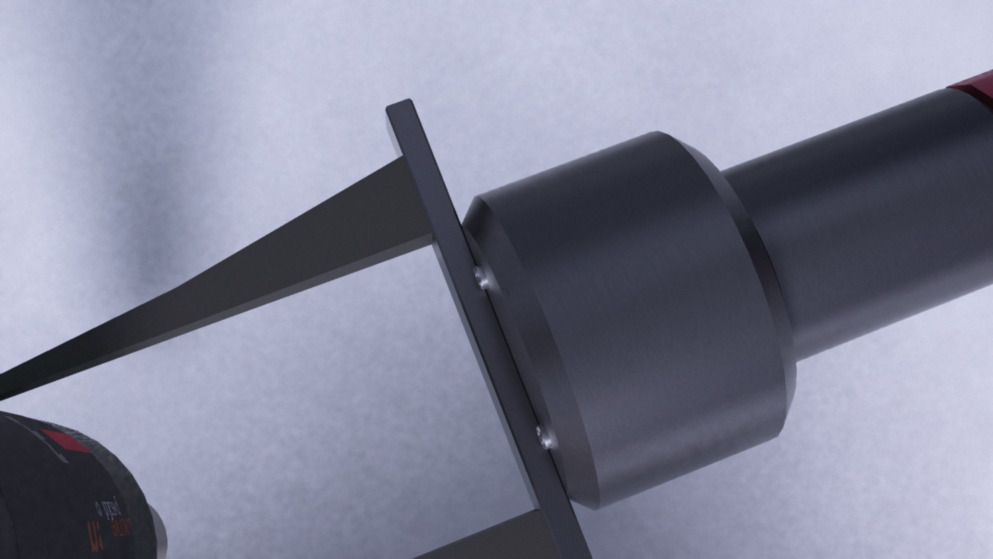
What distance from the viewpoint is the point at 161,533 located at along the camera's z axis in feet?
1.17

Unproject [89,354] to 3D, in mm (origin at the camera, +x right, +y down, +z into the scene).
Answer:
(-81, 15, 253)

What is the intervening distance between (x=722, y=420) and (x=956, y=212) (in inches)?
2.53

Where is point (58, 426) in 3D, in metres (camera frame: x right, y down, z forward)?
(-0.091, 0.030, 0.261)

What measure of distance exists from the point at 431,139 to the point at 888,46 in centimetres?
16.3

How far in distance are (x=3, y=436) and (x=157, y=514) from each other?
0.17 m

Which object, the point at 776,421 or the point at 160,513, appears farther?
the point at 160,513

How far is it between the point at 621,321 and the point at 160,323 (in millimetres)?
94

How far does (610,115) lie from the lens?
0.44 metres

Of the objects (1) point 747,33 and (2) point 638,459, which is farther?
(1) point 747,33

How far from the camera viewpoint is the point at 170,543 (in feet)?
1.40

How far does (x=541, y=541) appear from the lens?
0.25 m

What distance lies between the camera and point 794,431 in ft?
1.42

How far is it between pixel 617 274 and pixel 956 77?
0.26m

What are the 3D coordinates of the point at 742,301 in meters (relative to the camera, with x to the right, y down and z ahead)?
(0.045, 0.004, 0.233)

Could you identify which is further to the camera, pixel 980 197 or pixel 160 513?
pixel 160 513

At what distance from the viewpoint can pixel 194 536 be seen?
1.404 feet

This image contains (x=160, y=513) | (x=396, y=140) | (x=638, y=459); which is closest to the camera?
(x=638, y=459)

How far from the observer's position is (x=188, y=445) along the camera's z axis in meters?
0.43

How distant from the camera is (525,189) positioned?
25.0 centimetres

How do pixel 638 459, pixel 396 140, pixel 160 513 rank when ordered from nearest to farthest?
pixel 638 459 → pixel 396 140 → pixel 160 513

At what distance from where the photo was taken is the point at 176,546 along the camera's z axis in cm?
42.8

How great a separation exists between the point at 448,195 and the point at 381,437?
0.19 metres
